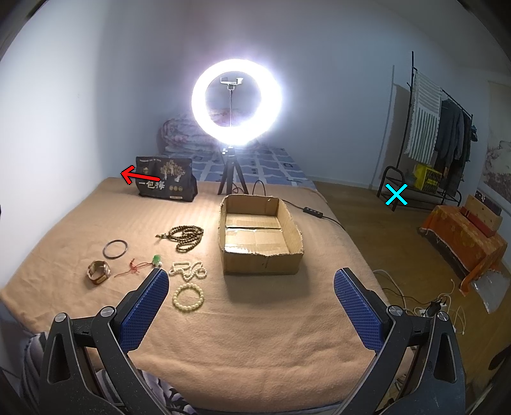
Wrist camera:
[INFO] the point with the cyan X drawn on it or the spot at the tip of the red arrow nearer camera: The spot at the tip of the red arrow.
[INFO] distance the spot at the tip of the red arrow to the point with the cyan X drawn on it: 269 cm.
